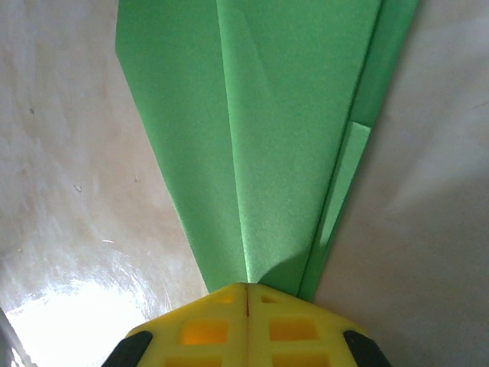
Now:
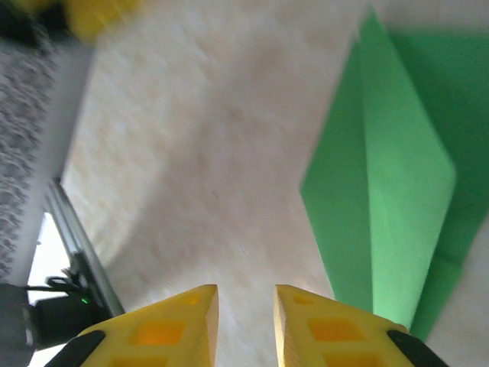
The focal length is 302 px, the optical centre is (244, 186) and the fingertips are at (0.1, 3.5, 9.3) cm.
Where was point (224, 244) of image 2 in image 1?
[55, 183]
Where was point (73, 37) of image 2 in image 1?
out of view
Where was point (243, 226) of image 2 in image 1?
[68, 150]
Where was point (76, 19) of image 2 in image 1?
out of view
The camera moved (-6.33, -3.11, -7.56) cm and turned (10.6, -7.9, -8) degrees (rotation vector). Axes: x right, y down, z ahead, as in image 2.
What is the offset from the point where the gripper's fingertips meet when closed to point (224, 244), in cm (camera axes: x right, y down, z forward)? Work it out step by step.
Same point in image 1: (55, 183)
Lens distortion: small
With the camera's turn undone = (55, 183) rotated by (-10.6, 7.9, 8) degrees = (106, 215)
Parallax in x = 106 - 224 = -118 px
Pixels from centre = 106 - 244 = -138 px
Depth = (focal length * move right - pixels from centre * move ahead) / parallax = (302 * (-6.33) - (-138) * (-7.56)) / (-118) = (-1911.66 - 1043.28) / (-118) = -2954.94 / (-118) = 25.0 cm
Right of the camera = (x - centre x) * depth / focal length = (224 - 244) * 25.0 / 302 = -1.7 cm
Down from the camera = (y - centre y) * depth / focal length = (244 - 186) * 25.0 / 302 = 4.8 cm
From the fingertips = (right, down, depth) - fingertips = (-1.7, 4.8, 25.0) - (0.1, 3.5, 9.3) = (-1.8, 1.3, 15.7) cm
Between the fingers? no
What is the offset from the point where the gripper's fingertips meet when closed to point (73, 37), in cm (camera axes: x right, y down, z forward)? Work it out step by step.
Same point in image 1: out of view, so can't triangulate
Estimated depth: about 15.8 cm
Right of the camera: about -9.1 cm
Down from the camera: about -7.9 cm
From the fingertips = (right, down, depth) - fingertips = (-9.1, -7.9, 15.8) - (0.1, 3.5, 9.3) = (-9.2, -11.4, 6.5) cm
Between the fingers? no
